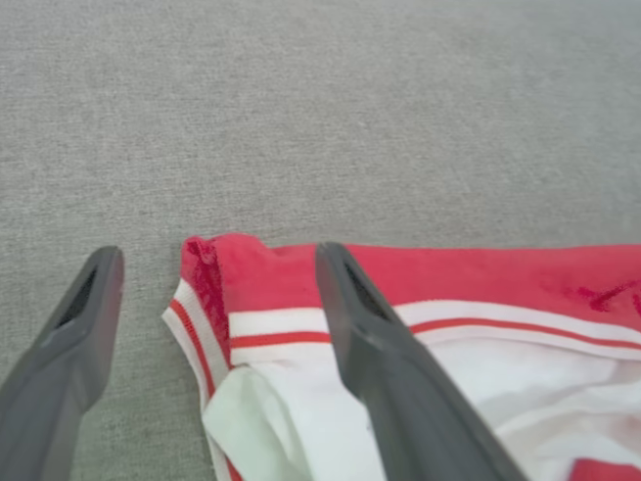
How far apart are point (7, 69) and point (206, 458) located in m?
0.199

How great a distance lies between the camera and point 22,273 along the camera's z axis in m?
0.165

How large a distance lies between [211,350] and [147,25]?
0.187 meters

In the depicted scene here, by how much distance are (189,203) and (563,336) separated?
157 mm

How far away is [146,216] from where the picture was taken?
19.1cm

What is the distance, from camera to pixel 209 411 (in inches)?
6.35

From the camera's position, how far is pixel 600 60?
35.9cm

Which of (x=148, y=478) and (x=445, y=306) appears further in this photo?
(x=445, y=306)

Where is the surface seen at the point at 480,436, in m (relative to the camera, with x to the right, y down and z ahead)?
(0.019, 0.024, 0.067)

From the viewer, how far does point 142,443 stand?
158 mm

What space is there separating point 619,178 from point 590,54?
122 mm

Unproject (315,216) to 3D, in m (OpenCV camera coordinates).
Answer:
(-0.002, -0.011, 0.216)

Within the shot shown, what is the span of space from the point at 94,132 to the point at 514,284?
194 mm

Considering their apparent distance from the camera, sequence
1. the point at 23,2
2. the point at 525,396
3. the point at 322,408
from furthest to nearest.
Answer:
1. the point at 23,2
2. the point at 525,396
3. the point at 322,408

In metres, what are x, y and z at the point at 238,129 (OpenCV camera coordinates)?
(-0.039, -0.054, 0.228)

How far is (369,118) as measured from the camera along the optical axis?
10.07 inches

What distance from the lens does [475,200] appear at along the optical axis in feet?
0.814

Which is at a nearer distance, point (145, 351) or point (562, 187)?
point (145, 351)

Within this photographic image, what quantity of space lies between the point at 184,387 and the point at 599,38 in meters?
0.384

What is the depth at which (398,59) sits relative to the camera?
29.1 cm

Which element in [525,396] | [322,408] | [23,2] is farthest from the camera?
[23,2]

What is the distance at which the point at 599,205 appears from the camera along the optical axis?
27.3cm

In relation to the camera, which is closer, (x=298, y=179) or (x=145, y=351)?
(x=145, y=351)
